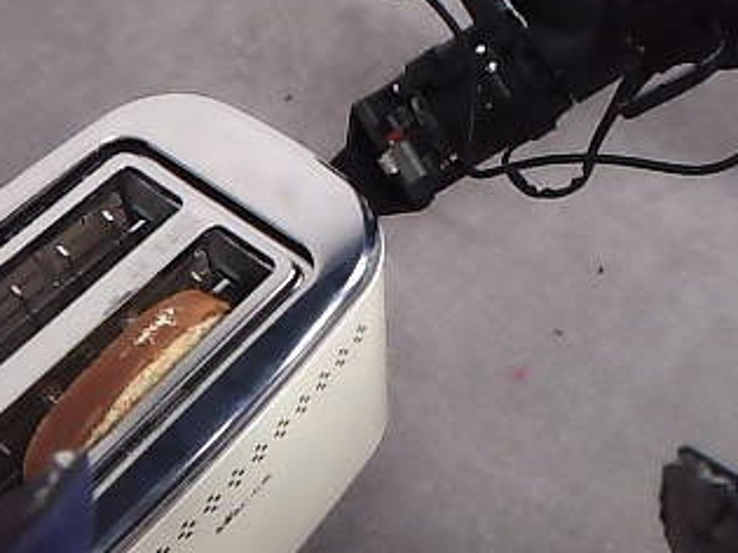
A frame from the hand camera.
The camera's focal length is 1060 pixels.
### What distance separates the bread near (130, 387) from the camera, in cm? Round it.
40

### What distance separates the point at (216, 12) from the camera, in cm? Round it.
77

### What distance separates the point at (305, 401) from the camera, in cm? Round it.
43

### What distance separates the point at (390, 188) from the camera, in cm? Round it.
57

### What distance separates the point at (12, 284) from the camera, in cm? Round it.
44

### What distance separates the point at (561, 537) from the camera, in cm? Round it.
54

